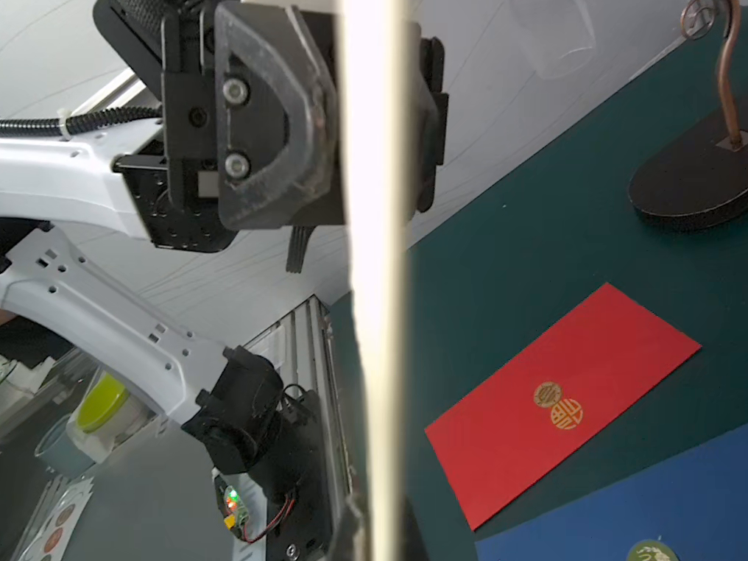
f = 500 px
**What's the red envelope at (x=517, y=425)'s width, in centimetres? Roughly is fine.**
I'd put it at 10 centimetres.

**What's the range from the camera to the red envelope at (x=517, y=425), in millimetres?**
Estimated at 420 millimetres.

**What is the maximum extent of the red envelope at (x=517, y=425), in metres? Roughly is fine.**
Around 0.22 metres, longest side.

